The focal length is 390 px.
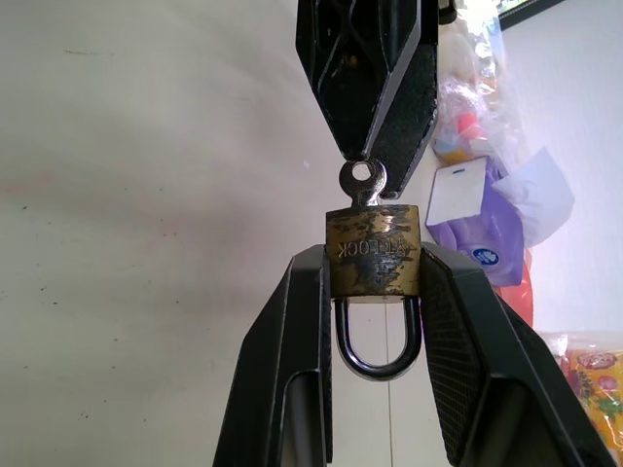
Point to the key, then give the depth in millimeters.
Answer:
(362, 180), 102 millimeters

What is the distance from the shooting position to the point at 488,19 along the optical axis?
49.6 centimetres

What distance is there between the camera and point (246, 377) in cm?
6.1

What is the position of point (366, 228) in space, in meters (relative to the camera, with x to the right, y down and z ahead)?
(0.014, -0.001, 0.091)

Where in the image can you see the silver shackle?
(379,354)

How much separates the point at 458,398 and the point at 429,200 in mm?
351

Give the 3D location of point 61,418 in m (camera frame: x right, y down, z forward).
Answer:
(-0.073, 0.056, 0.114)

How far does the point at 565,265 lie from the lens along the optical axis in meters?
0.560

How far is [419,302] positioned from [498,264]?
32.7 cm

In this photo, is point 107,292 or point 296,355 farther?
point 107,292

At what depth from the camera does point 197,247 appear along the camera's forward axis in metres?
0.166

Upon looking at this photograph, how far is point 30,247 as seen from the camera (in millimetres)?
120

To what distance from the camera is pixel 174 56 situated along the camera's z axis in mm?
182

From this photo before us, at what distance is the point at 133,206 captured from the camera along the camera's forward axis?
0.489 feet

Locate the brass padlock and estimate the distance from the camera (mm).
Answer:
(375, 251), 89 mm

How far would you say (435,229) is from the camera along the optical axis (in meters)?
0.372

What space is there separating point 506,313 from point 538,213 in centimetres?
38.2

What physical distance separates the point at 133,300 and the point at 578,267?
614 millimetres

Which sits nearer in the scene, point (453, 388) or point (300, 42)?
point (453, 388)

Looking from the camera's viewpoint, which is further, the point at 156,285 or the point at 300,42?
the point at 156,285
